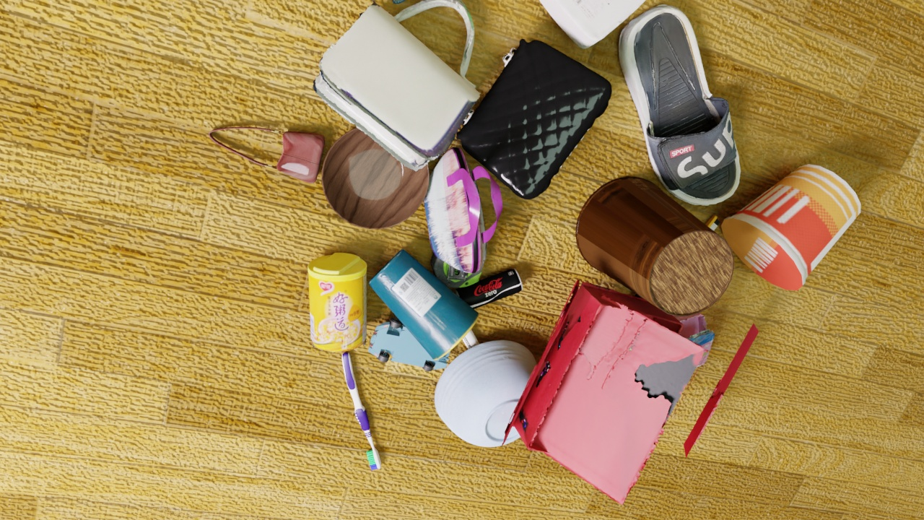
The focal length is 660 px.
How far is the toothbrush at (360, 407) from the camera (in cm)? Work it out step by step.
Edges: (343, 353), (377, 470)
Physical size across the line of sight ≈ 16.0 cm
Size in the image = √((377 - 343)² + (470 - 353)²) = 122 px
Depth = focal length × physical size / size in the image = 660 × 16.0 / 122 = 86.6 cm
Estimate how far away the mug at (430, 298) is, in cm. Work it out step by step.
Edges: (384, 265), (460, 341)
Physical size across the line of sight ≈ 12.7 cm
Size in the image = √((460 - 384)² + (341 - 265)²) = 107 px
Depth = focal length × physical size / size in the image = 660 × 12.7 / 107 = 78.3 cm
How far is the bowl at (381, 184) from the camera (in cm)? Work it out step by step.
Edges: (325, 156), (421, 204)
Physical size across the line of sight ≈ 12.1 cm
Size in the image = √((421 - 325)² + (204 - 156)²) = 107 px
Depth = focal length × physical size / size in the image = 660 × 12.1 / 107 = 74.6 cm
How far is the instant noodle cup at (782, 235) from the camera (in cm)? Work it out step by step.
Edges: (829, 170), (751, 268)
Physical size across the line of sight ≈ 16.2 cm
Size in the image = √((829 - 751)² + (268 - 170)²) = 125 px
Depth = focal length × physical size / size in the image = 660 × 16.2 / 125 = 85.5 cm
